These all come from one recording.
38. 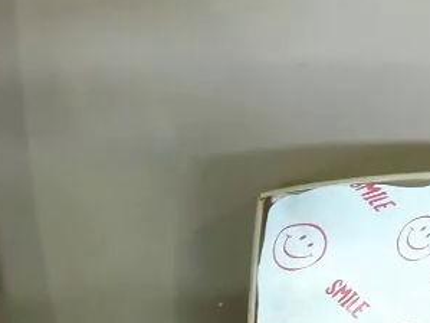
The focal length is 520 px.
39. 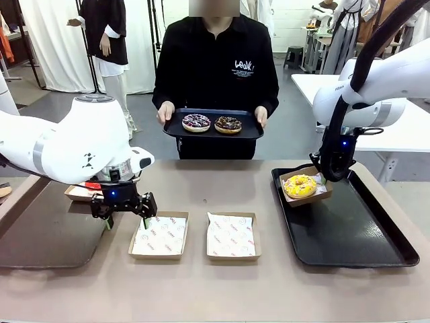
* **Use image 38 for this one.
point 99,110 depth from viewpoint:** 15.3 centimetres
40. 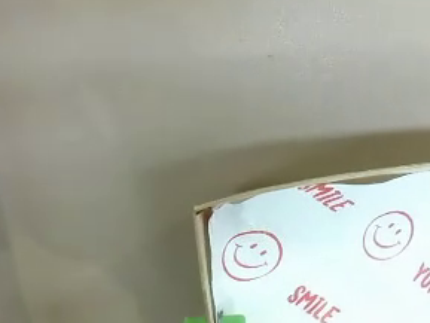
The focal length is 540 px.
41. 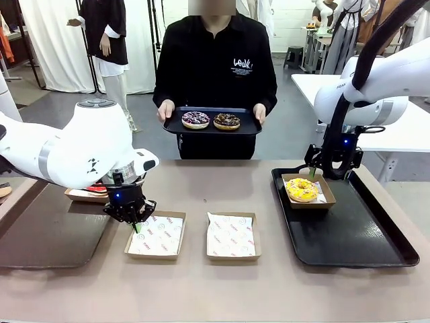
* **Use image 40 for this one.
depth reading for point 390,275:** 16.6 centimetres
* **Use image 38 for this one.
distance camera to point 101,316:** 16.9 centimetres
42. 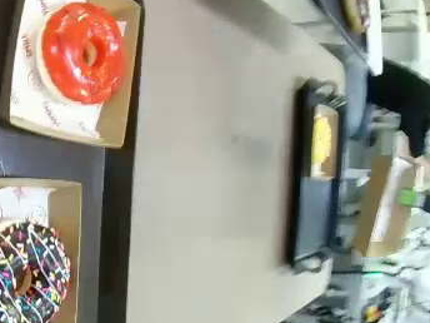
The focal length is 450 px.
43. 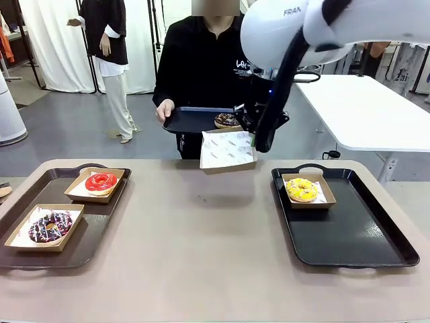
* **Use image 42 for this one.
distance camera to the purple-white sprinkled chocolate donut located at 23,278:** 31.7 centimetres
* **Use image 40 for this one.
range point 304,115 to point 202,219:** 4.2 centimetres
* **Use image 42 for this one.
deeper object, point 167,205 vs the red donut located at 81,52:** point 167,205
